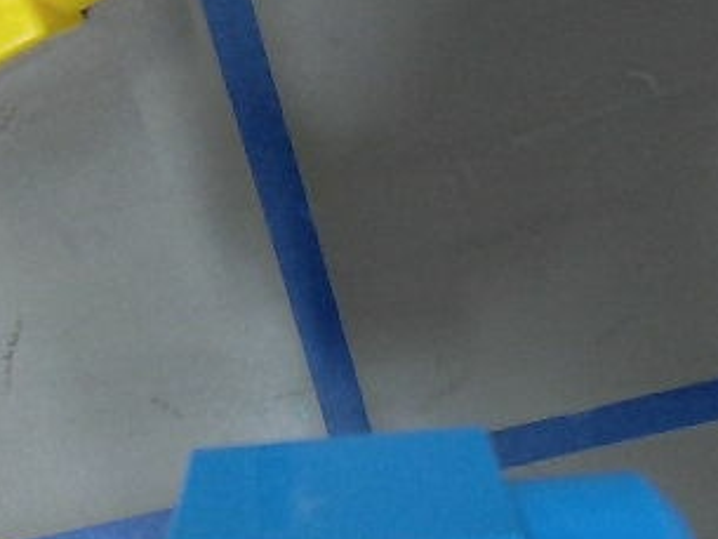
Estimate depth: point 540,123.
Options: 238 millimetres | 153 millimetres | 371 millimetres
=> 238 millimetres
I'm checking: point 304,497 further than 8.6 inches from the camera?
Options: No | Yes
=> No
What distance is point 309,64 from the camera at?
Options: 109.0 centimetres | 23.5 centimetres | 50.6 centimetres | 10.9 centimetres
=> 23.5 centimetres
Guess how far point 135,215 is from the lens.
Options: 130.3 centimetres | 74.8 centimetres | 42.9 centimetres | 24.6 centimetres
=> 24.6 centimetres
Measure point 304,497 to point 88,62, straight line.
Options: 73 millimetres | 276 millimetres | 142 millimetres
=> 142 millimetres
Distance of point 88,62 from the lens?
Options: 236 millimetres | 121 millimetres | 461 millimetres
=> 236 millimetres
